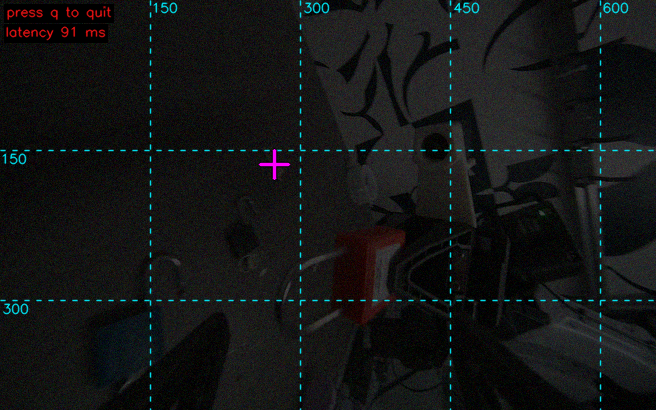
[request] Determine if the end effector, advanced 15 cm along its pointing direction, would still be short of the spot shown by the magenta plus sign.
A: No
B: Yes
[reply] B: Yes
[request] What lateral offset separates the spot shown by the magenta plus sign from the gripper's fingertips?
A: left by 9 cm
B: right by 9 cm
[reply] A: left by 9 cm
